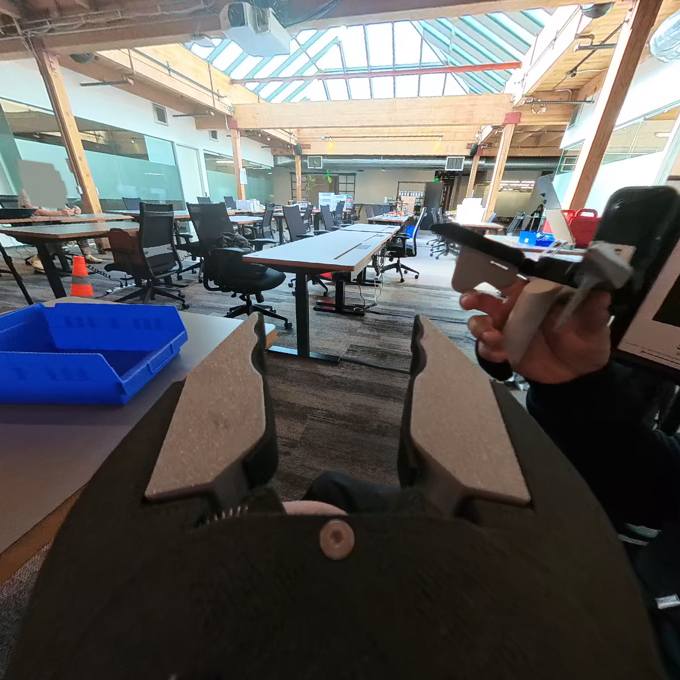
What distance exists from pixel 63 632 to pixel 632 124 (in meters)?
7.018

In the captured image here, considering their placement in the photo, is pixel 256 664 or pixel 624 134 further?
pixel 624 134

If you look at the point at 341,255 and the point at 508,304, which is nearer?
the point at 508,304

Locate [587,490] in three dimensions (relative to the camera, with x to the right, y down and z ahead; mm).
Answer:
(53, 32, 61)

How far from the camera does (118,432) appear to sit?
41.4 cm

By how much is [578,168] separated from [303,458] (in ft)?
14.078

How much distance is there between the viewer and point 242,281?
2218mm

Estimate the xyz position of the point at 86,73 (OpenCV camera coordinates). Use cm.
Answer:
(-440.8, -464.2, 497.0)

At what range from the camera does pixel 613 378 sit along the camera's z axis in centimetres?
30.2

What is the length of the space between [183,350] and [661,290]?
923 millimetres

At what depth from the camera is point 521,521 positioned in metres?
0.056

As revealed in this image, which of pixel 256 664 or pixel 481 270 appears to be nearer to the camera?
pixel 256 664

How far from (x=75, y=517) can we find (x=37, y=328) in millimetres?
781

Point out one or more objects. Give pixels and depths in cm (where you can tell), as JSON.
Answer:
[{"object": "blue bin", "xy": [88, 353]}, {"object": "grey desk", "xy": [44, 460], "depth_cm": 36.5}]

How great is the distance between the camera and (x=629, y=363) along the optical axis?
53.9 centimetres

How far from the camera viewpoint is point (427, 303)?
11.172 feet

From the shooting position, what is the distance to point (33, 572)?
88.5cm

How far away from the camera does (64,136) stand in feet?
14.909
